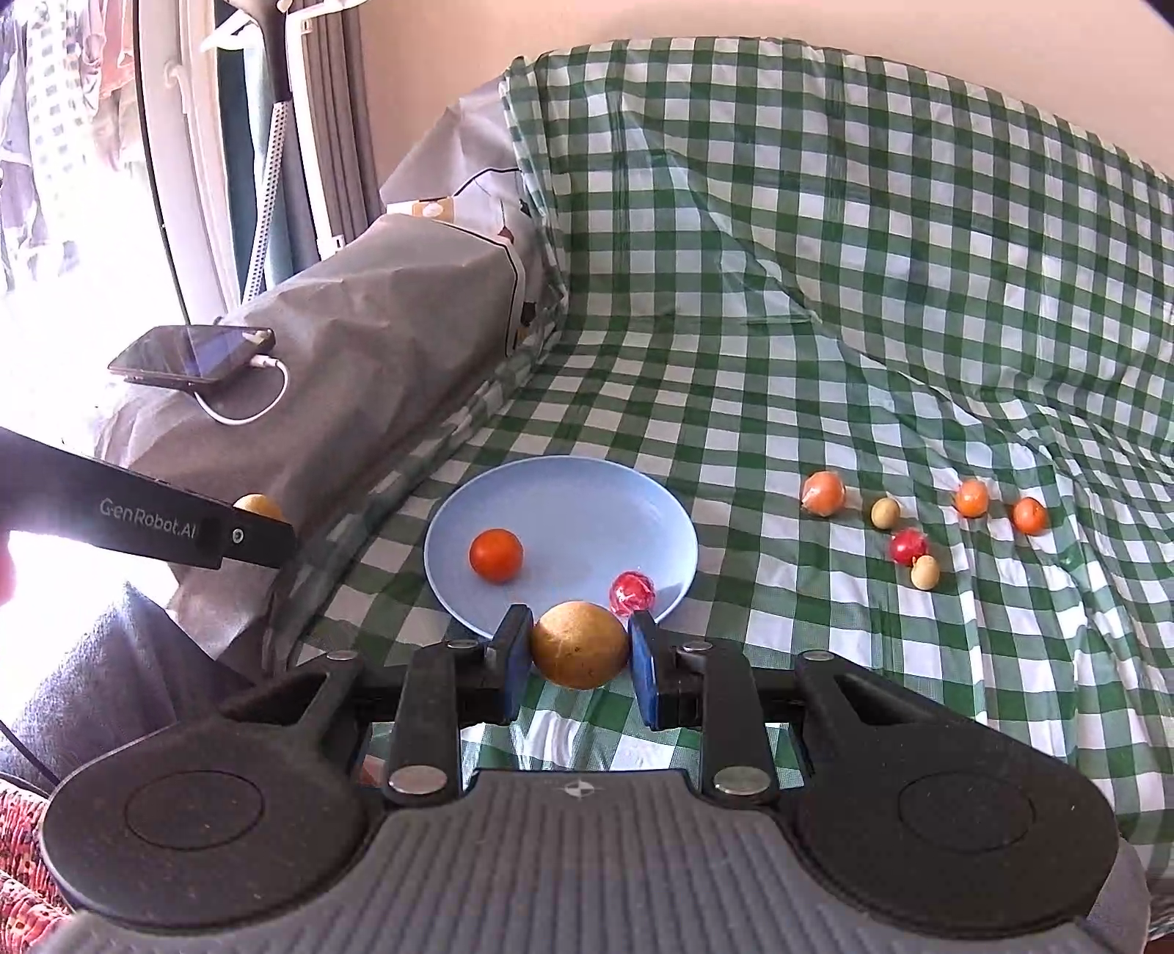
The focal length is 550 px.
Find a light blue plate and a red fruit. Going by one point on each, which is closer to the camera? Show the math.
Light blue plate: pixel (585, 518), depth ≈ 44.0 cm
Red fruit: pixel (633, 591), depth ≈ 36.1 cm
Comparison: 36.1 < 44.0
Closer: red fruit
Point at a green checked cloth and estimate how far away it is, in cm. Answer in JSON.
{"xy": [886, 273], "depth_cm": 58.7}
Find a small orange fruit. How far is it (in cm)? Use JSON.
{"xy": [1029, 514], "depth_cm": 41.0}
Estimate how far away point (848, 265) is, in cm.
60.1
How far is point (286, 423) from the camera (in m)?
0.35
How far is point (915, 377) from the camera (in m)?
0.58
